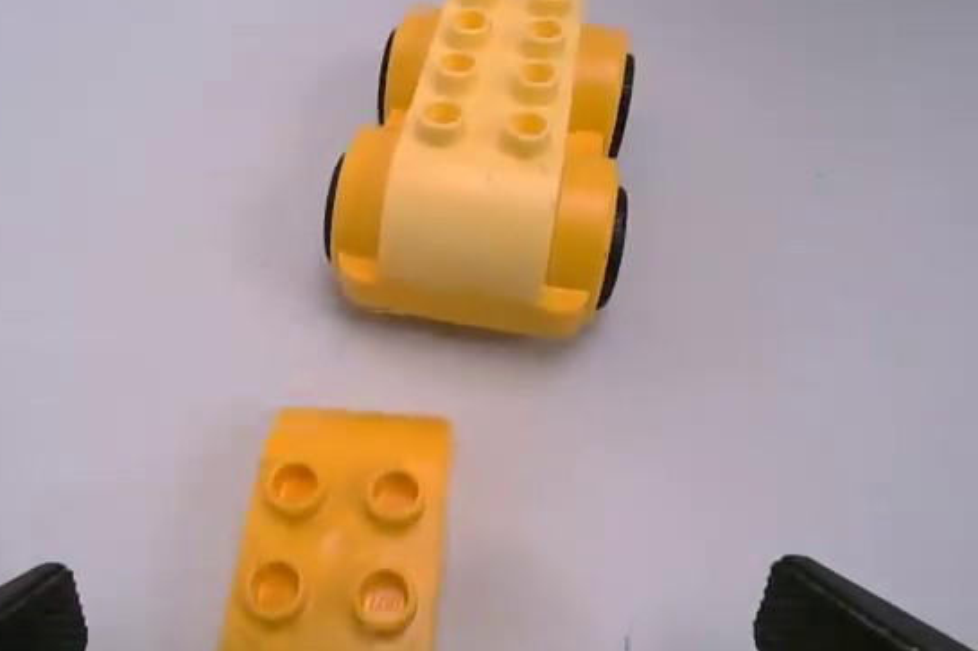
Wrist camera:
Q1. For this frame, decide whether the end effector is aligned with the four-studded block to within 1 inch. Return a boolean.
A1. true

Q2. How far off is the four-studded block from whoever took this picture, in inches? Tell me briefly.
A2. 4.0 inches from the camera.

